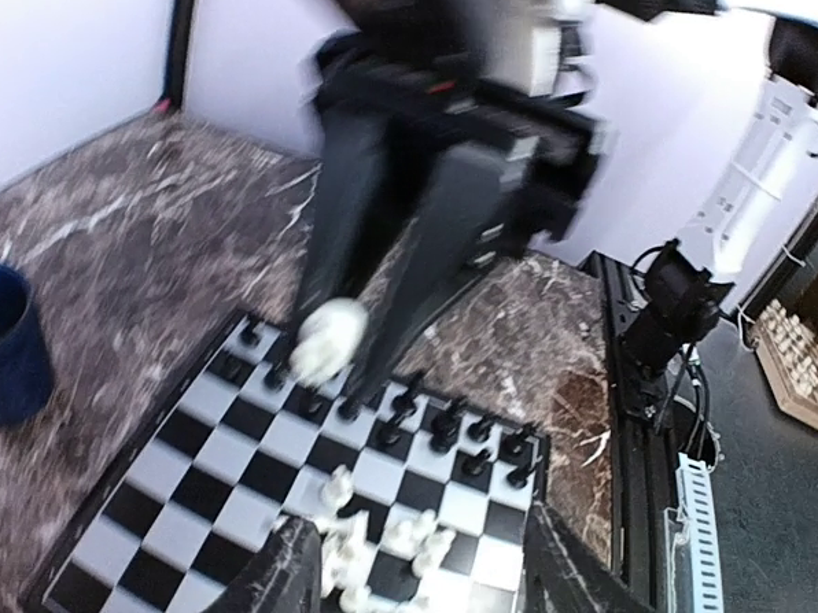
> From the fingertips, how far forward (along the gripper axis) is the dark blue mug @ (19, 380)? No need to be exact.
11 centimeters
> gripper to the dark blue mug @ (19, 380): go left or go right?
Left
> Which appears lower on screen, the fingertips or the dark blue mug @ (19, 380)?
The fingertips
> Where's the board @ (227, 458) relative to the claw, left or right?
Left
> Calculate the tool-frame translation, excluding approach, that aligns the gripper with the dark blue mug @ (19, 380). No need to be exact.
Left 25 centimeters and down 6 centimeters
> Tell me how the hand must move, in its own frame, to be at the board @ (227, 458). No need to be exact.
Left 12 centimeters, down 12 centimeters and forward 14 centimeters
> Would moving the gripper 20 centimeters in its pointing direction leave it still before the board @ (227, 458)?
No
